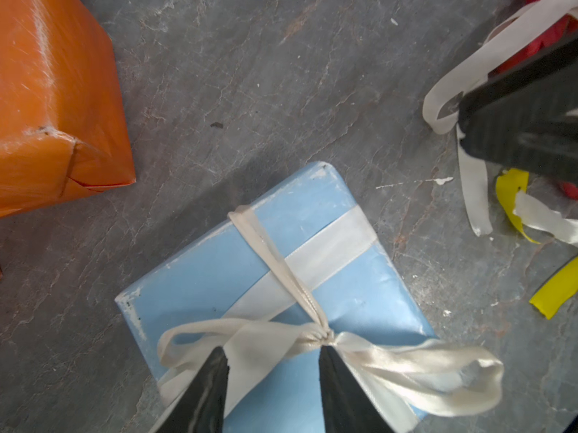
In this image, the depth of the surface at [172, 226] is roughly 20.0 cm.
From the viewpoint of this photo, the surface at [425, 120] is 22.9 cm away.
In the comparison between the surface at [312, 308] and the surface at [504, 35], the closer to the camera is the surface at [312, 308].
